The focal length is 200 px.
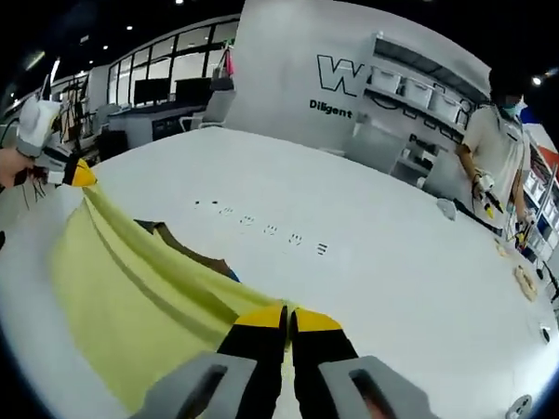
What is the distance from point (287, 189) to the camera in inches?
16.90

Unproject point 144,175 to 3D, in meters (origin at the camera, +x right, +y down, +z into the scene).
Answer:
(-0.328, -0.087, 0.391)

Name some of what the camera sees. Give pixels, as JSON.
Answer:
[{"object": "person", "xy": [497, 152]}]

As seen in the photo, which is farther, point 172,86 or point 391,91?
point 172,86

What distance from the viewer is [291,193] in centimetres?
41.2

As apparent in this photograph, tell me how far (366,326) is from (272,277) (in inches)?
5.03

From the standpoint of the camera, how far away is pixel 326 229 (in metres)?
0.325

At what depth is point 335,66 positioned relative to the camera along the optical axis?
1804 mm

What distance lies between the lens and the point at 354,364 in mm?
49

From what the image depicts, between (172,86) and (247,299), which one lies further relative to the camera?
(172,86)

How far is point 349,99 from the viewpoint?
6.417 ft

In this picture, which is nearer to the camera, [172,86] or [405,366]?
[405,366]

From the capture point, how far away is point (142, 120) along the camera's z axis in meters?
1.528

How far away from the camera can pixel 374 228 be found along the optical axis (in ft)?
1.175

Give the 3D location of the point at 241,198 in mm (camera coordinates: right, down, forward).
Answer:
(-72, -21, 365)

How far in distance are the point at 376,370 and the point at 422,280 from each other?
0.985 ft

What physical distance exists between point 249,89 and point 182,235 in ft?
8.275

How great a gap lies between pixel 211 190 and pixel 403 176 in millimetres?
1943
